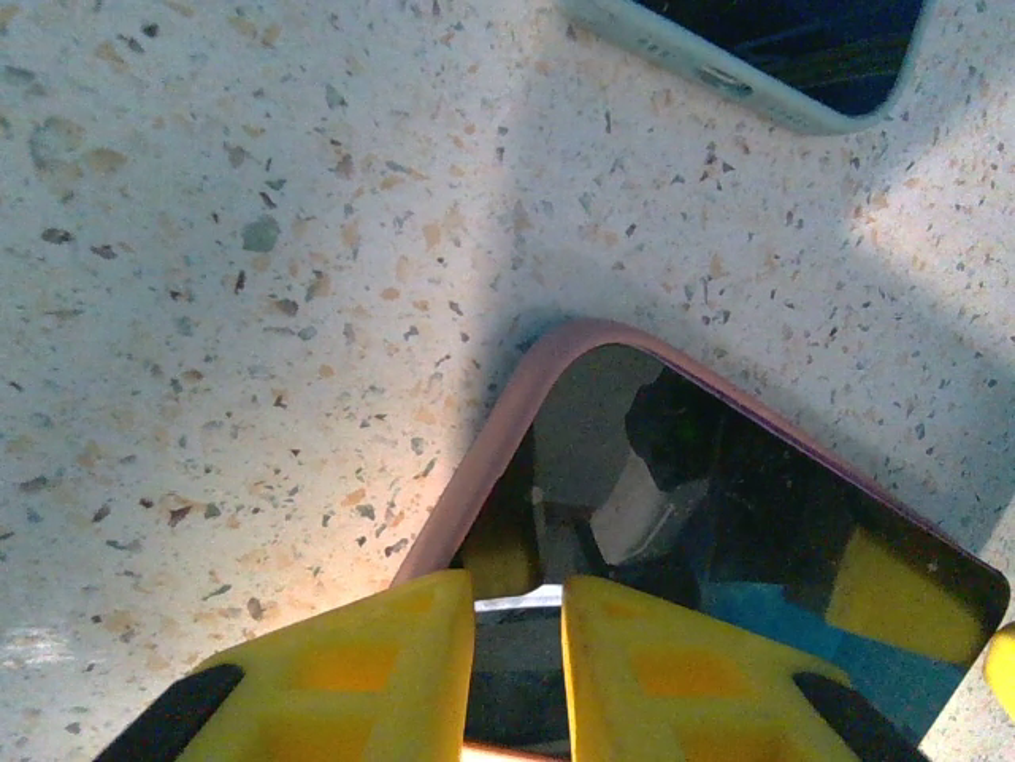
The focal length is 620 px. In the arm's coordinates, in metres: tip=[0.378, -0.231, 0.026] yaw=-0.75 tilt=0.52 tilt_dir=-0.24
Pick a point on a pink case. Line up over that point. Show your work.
Pink case: at (476, 477)
Going straight down, the gripper lands at: (501, 590)
Offset right in the image ~ -0.004 m
Offset up in the image ~ 0.021 m
Image right, in the arm's axes = (cos(yaw), sin(yaw)) = (cos(-0.75), sin(-0.75)) = (0.732, -0.682)
Image up, in the arm's axes = (-sin(yaw), cos(yaw)) = (0.682, 0.732)
Move = offset right * image right + offset up * image up = -0.004 * (0.732, -0.682) + 0.021 * (0.682, 0.732) = (0.011, 0.018) m
New position = tip + move = (0.378, -0.231) + (0.011, 0.018) = (0.389, -0.213) m
Length of the move = sqrt(0.011**2 + 0.018**2) = 0.021 m
Lined up already (within 0.02 m)? 0.021 >= 0.02, so no
